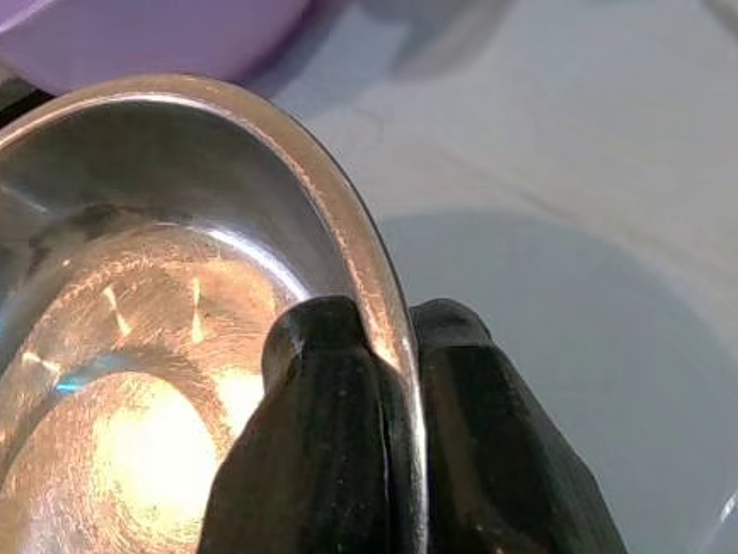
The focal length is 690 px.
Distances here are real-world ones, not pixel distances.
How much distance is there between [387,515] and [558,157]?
3.72 inches

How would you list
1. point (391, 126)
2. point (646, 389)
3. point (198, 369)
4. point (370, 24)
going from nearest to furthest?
point (646, 389) → point (198, 369) → point (391, 126) → point (370, 24)

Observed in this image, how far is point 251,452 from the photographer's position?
6.6 cm

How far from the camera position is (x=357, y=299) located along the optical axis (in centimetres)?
8.5

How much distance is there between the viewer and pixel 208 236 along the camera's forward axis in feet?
0.495

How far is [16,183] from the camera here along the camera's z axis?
150mm

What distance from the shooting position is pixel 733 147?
0.120m

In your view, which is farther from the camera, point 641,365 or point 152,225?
point 152,225

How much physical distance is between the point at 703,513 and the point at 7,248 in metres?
0.152

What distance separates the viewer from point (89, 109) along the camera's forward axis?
129 millimetres

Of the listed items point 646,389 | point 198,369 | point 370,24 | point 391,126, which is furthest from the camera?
point 370,24

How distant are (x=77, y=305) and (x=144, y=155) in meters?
0.048

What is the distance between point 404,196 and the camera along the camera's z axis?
14.5 centimetres

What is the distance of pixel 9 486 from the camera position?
15.5 centimetres

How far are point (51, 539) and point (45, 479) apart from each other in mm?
14

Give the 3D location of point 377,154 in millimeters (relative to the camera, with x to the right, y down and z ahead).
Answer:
(2, -28, 158)

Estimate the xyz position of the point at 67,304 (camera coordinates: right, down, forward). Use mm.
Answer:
(-74, 7, 166)

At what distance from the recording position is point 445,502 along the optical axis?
0.064 metres

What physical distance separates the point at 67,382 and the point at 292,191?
0.085 metres

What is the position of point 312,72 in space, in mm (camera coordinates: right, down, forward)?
(-17, -61, 207)

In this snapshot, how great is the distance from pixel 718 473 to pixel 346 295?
0.175 feet

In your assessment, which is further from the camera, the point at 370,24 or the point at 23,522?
the point at 370,24

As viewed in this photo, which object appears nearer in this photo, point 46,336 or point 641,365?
point 641,365
